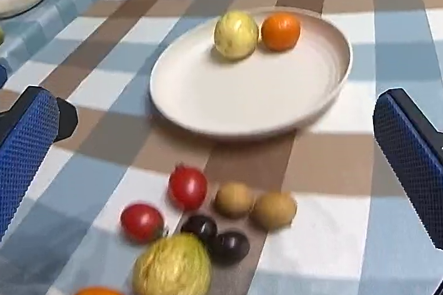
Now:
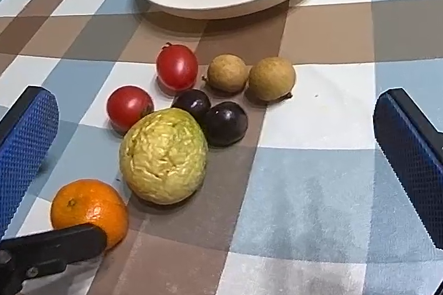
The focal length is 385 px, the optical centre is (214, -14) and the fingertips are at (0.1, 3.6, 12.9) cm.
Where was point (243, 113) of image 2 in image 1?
[246, 240]
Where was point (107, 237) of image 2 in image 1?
out of view
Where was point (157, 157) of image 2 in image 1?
[168, 282]
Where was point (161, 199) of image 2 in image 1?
out of view
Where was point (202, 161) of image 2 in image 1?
[206, 284]
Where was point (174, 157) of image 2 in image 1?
[183, 282]
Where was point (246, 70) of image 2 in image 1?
[251, 199]
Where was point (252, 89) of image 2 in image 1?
[255, 218]
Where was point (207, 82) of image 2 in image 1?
[214, 204]
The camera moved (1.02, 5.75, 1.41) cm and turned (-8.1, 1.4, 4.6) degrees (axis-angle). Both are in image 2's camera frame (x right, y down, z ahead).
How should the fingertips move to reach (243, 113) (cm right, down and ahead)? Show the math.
In image 1: (246, 240)
Lens distortion: too large to triangulate
Depth ≈ 21.6 cm
Right of the camera ≈ 1.7 cm
Down from the camera ≈ 7.4 cm
From the fingertips = (right, down, depth) − fingertips = (1.7, 7.4, 21.6) − (0.1, 3.6, 12.9) = (1.6, 3.8, 8.7) cm
Between the fingers? no
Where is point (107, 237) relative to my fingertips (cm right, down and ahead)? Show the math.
In image 1: out of view, so can't triangulate
Depth ≈ 16.0 cm
Right of the camera ≈ -5.5 cm
Down from the camera ≈ 12.8 cm
From the fingertips = (right, down, depth) − fingertips = (-5.5, 12.8, 16.0) − (0.1, 3.6, 12.9) = (-5.6, 9.2, 3.1) cm
Between the fingers? no
